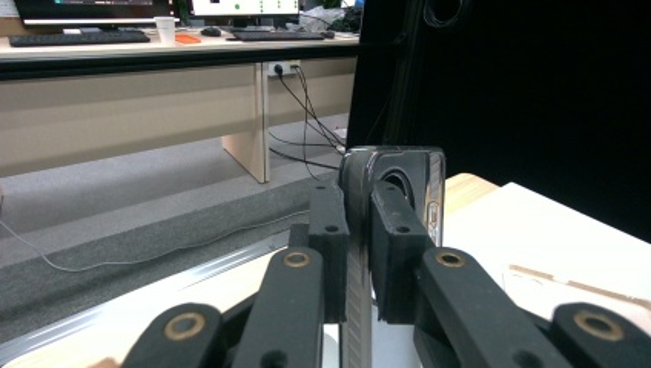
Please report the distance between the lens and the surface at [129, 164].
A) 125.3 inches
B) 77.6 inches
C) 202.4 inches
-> B)
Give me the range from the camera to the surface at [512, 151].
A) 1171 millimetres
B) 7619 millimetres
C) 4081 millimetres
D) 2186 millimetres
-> A)
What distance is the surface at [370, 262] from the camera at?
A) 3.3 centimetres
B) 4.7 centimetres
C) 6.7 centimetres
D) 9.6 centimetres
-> D)
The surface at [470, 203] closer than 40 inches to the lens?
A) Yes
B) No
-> A)
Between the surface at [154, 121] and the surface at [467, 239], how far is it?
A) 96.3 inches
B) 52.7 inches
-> B)
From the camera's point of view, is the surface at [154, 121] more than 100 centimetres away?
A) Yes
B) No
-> A)
